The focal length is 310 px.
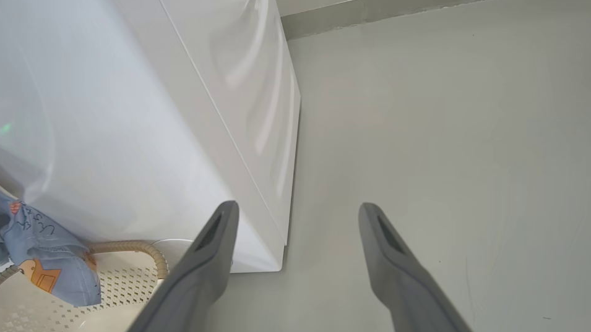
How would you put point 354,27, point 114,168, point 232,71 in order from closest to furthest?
point 114,168 → point 232,71 → point 354,27

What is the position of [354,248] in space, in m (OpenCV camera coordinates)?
(0.080, 0.113, 0.420)

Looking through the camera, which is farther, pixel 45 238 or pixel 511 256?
pixel 511 256

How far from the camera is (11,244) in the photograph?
29.8 centimetres

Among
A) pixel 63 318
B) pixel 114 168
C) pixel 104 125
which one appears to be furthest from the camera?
pixel 63 318

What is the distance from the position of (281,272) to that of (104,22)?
35.5 centimetres

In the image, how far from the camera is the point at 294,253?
0.44 meters

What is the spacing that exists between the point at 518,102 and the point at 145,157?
583mm

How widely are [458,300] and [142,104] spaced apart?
0.37 meters

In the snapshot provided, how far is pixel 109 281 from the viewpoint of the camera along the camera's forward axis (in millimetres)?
403

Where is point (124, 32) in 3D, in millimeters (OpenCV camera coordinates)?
(-100, -78, 172)

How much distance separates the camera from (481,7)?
0.77 metres

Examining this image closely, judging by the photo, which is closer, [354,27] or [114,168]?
[114,168]

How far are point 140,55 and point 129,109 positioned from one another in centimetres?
4.4

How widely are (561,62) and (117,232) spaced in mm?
785

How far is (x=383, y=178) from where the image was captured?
48.8 centimetres

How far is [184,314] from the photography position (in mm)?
64

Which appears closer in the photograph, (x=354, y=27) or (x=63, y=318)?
(x=63, y=318)

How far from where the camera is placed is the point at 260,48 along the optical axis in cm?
41.1

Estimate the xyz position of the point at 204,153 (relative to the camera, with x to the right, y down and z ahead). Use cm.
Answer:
(-7.3, -1.0, 24.4)

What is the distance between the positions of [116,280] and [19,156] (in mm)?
205

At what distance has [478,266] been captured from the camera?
0.36m

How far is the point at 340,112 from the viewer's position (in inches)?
24.65
